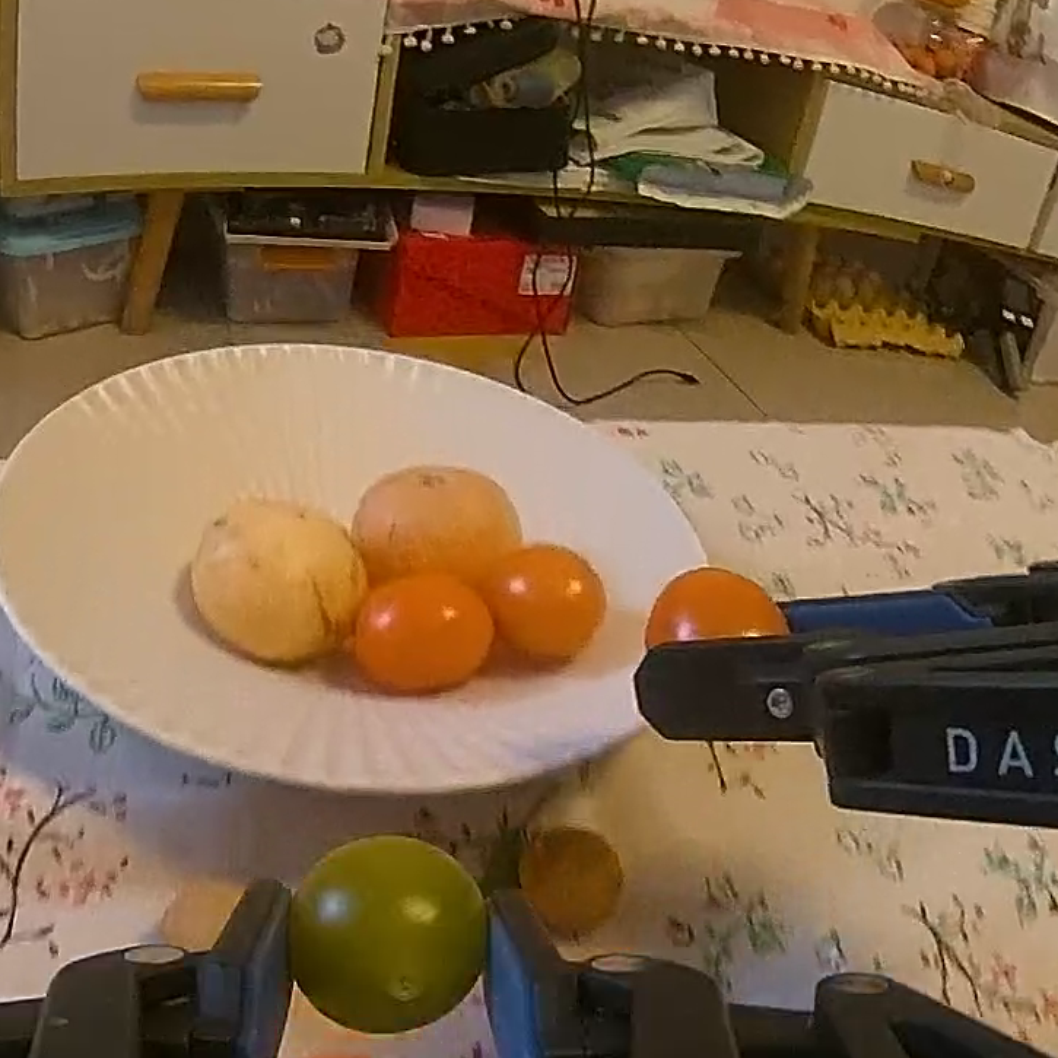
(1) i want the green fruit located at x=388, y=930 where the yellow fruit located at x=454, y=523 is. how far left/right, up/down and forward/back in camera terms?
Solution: Right by 2.0 cm, up by 7.6 cm, forward by 17.3 cm
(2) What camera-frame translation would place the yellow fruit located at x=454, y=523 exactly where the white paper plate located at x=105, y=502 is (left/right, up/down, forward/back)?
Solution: Left by 10.6 cm, up by 0.9 cm, forward by 1.1 cm
